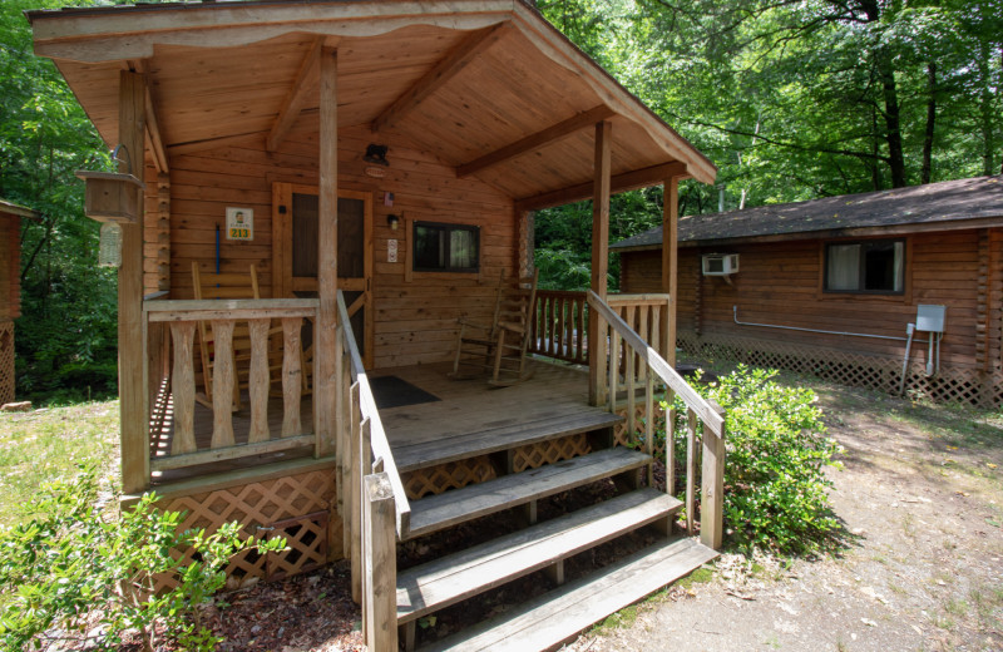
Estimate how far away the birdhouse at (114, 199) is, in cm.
216.4
